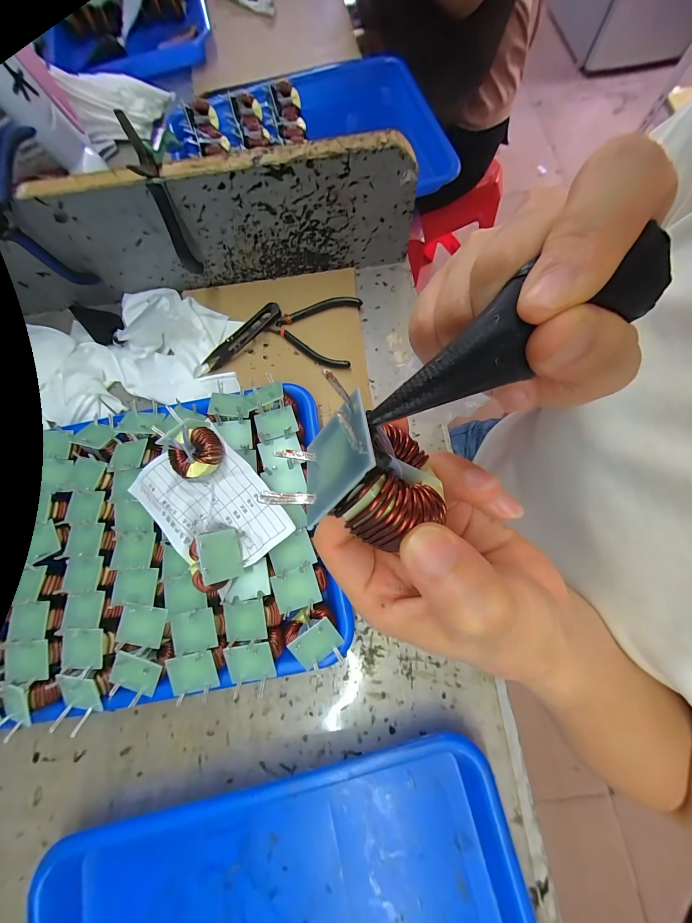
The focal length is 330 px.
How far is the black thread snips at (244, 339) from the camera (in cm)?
37.0
